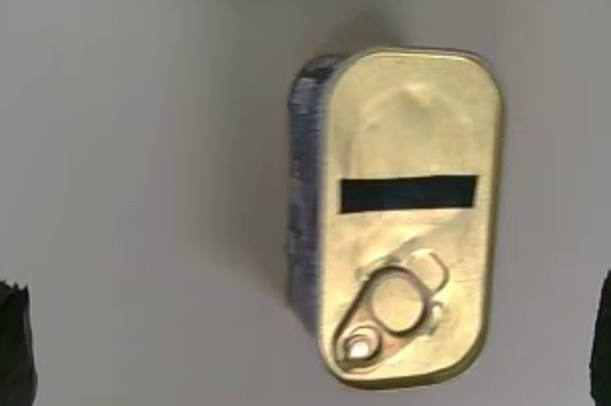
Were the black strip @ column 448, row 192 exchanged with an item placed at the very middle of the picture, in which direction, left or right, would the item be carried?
right
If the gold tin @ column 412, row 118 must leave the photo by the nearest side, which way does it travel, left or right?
right
